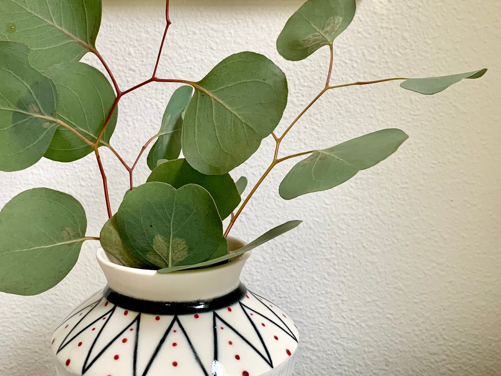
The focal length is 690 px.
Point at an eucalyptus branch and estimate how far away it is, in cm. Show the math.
Location: (291, 124)
Endpoints: (224, 235), (397, 77)
Size in the image = sqrt((397 - 224)**2 + (235 - 77)**2) = 234 px
True size ~ 14.9 cm
Depth = focal length * true size / size in the image = 690 * 14.9 / 234 = 43.9 cm
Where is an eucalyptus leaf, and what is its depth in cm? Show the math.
Location: (238, 249)
Endpoints: (159, 273), (300, 222)
Size in the image = sqrt((300 - 159)**2 + (273 - 222)**2) = 150 px
True size ~ 8.0 cm
Depth = focal length * true size / size in the image = 690 * 8.0 / 150 = 36.8 cm
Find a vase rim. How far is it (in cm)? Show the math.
Location: (175, 281)
Endpoints: (106, 279), (238, 278)
Size in the image = sqrt((238 - 106)**2 + (279 - 278)**2) = 132 px
True size ~ 7.5 cm
Depth = focal length * true size / size in the image = 690 * 7.5 / 132 = 39.2 cm
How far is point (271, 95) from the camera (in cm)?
35.6
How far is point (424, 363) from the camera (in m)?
0.600
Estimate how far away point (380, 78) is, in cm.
55.4
